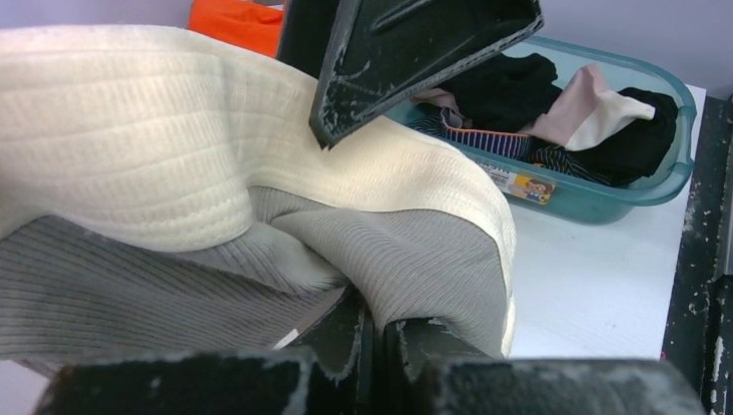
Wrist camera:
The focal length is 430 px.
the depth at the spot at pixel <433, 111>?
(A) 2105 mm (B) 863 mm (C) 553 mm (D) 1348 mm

(C) 553 mm

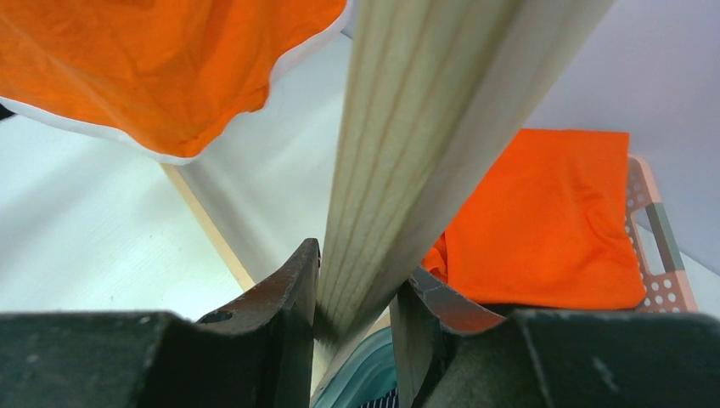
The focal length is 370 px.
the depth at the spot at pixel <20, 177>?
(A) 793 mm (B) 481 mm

(B) 481 mm

